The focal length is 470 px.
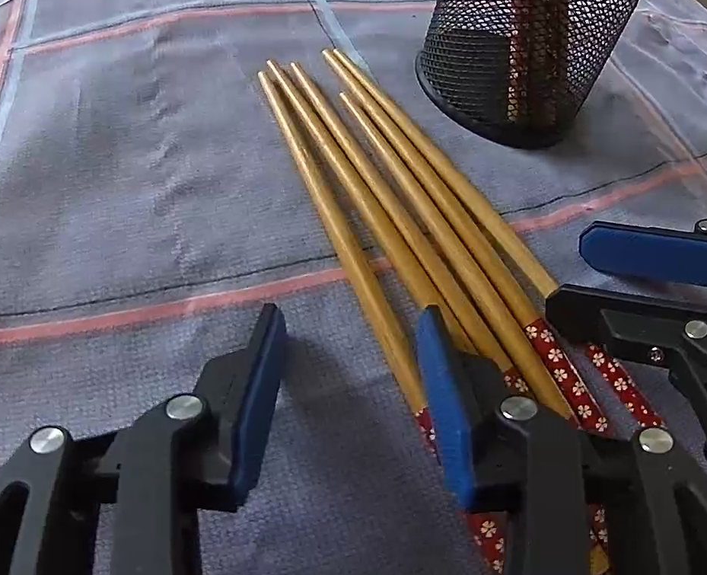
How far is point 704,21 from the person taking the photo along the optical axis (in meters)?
0.332

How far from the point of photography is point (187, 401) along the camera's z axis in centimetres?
8.2

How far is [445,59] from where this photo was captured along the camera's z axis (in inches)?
6.78

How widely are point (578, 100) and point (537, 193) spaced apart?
49 mm

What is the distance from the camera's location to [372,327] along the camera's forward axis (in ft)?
0.434

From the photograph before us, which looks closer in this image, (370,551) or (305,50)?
(370,551)

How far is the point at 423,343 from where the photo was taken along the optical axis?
115 millimetres

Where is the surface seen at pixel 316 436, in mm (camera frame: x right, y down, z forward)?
(-9, 39, 117)

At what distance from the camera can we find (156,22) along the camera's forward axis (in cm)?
18.1

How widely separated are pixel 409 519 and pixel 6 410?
11.0 centimetres

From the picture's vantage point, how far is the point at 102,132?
5.84 inches

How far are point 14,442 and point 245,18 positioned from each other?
0.201m

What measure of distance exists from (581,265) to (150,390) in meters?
0.145

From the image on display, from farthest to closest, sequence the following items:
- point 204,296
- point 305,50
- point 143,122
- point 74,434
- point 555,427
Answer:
point 305,50 → point 143,122 → point 204,296 → point 74,434 → point 555,427

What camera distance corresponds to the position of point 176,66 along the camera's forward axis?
0.558ft

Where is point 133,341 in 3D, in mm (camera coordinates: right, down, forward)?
(-60, 17, 118)

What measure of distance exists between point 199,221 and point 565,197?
5.34 inches

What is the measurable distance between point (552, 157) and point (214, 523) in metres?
0.180

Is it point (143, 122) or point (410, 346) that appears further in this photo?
point (143, 122)

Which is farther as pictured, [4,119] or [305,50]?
[305,50]

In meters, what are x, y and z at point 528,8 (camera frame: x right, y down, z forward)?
(0.062, -0.093, 0.133)

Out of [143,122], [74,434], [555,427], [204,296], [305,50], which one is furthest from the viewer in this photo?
[305,50]

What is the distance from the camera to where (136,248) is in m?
0.131
